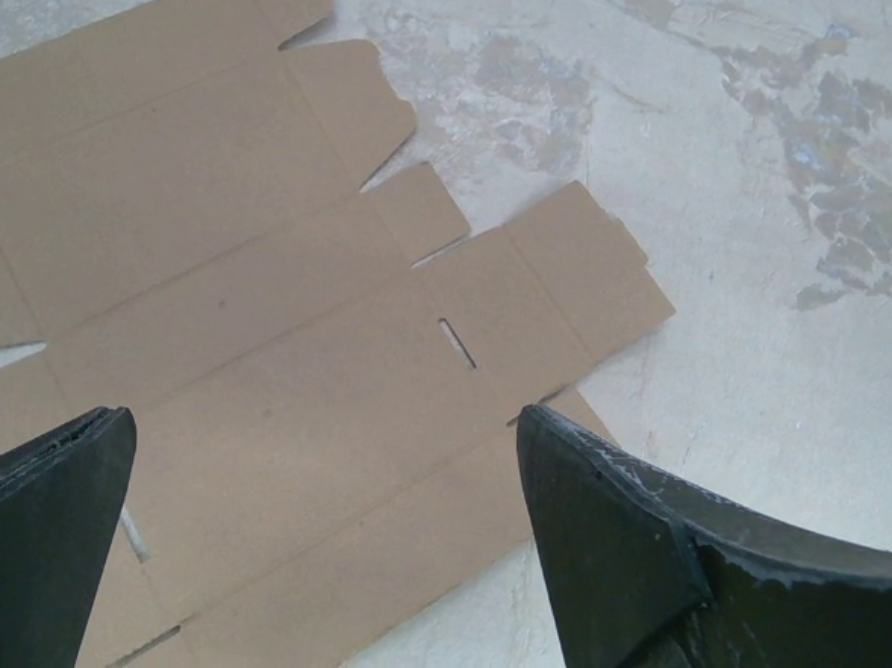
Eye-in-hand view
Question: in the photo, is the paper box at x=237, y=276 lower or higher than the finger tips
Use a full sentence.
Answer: In the photo, the paper box at x=237, y=276 appears higher than the finger tips.

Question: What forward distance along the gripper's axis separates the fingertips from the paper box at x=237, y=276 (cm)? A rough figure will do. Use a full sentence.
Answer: Depth-wise, along the approach, the paper box at x=237, y=276 lies in front of the fingers by 15 cm.

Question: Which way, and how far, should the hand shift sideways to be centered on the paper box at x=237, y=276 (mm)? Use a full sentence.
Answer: The side offset from the fingertips to the paper box at x=237, y=276 works out to 51 mm to the left.

